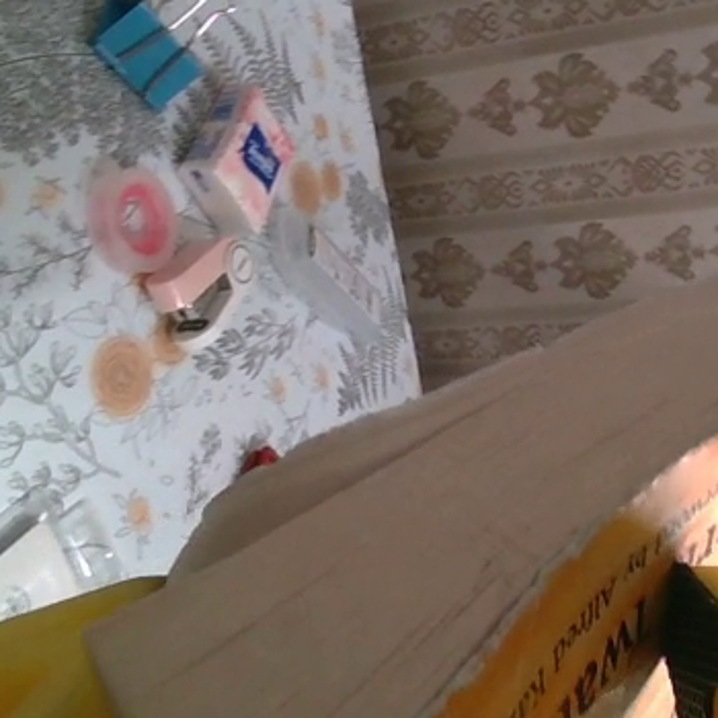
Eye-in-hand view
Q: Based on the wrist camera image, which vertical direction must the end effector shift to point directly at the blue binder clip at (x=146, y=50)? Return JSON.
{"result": "up"}

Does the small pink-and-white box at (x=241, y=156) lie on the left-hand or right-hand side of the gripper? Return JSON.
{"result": "left"}

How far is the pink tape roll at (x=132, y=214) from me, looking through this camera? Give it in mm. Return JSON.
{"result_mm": 385}

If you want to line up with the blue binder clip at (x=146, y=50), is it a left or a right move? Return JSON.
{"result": "left"}

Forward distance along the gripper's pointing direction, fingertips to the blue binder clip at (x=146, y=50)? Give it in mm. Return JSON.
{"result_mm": 335}

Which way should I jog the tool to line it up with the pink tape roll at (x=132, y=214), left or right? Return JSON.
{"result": "left"}

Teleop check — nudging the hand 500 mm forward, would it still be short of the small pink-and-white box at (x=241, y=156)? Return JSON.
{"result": false}

